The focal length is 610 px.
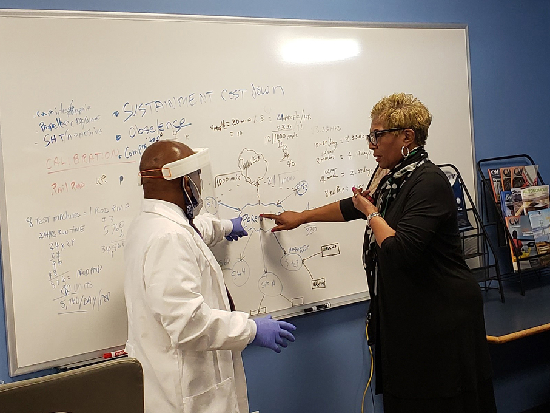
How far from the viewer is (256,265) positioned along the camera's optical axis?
246cm

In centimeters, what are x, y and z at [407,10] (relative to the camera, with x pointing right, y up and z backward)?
(63, 93, -288)

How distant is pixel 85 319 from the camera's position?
2.10 metres

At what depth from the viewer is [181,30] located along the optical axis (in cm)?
226

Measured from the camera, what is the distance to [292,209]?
2535mm

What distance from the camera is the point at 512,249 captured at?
10.2 feet

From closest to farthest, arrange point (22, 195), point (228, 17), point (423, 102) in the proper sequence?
point (22, 195), point (228, 17), point (423, 102)

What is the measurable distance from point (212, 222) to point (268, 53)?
0.73m

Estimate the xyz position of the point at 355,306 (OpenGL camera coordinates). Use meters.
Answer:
(0.36, -0.45, -2.76)

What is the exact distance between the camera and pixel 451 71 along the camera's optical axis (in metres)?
2.99

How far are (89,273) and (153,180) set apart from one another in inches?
18.7

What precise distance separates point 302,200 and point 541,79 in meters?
1.77

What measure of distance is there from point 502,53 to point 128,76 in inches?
82.0

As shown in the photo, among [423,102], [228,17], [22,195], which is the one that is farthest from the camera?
[423,102]

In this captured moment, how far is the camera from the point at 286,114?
8.20ft

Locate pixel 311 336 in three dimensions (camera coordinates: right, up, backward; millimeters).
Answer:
(161, -565, -2639)

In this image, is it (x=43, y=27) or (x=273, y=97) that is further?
(x=273, y=97)

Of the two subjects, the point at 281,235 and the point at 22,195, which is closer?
the point at 22,195

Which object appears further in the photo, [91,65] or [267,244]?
[267,244]

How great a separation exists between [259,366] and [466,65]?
5.89 ft

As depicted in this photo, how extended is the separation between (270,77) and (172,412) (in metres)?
1.34

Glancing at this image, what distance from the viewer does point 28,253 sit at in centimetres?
200

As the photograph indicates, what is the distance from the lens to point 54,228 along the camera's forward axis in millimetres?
2040
